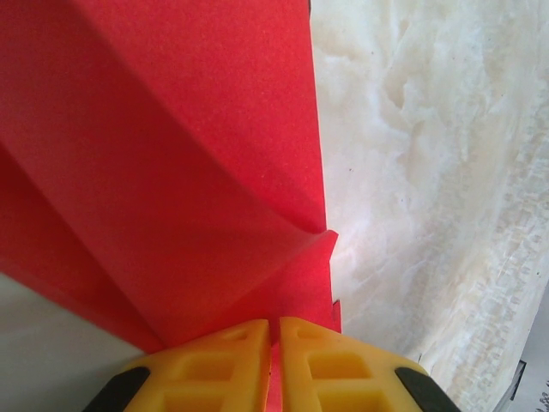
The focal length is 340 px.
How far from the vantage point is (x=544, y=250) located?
1.295 ft

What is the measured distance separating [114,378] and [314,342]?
4.0 centimetres

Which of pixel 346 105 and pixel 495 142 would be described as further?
pixel 495 142

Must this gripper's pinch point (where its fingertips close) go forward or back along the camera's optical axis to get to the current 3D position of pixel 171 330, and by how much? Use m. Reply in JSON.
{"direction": "back", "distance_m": 0.023}

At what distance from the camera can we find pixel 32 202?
0.163 ft

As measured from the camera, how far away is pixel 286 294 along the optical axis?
9.2cm

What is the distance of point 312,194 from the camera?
90mm

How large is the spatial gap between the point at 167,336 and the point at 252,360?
0.063ft

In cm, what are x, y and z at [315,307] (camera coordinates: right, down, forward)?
(1.4, 3.0, 10.3)

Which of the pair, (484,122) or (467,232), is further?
(467,232)

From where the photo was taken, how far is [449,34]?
0.378 ft

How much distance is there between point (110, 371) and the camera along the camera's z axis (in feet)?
0.22

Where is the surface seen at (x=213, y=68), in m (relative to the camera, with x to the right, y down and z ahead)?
(-0.010, -0.026, 0.061)

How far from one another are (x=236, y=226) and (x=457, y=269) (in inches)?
6.69

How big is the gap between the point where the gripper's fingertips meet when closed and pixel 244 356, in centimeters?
2.7

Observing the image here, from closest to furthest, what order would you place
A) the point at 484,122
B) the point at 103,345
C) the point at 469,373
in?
1. the point at 103,345
2. the point at 484,122
3. the point at 469,373

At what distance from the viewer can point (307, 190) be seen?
0.09 meters

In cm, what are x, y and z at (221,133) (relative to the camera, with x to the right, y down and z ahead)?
(-0.9, -1.5, 6.6)

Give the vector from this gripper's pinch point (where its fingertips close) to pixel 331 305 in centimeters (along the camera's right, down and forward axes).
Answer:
(2.0, -0.3, 1.6)

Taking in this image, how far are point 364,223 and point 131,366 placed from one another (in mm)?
80

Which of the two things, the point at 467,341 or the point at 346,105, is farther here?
the point at 467,341

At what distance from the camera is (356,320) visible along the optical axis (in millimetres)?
128

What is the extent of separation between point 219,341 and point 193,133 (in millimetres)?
45

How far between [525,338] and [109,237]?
651mm

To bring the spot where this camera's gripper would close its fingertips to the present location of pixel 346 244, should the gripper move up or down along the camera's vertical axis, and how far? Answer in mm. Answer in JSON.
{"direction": "up", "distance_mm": 23}

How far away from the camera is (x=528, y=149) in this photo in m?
0.23

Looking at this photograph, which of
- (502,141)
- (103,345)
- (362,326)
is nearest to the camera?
(103,345)
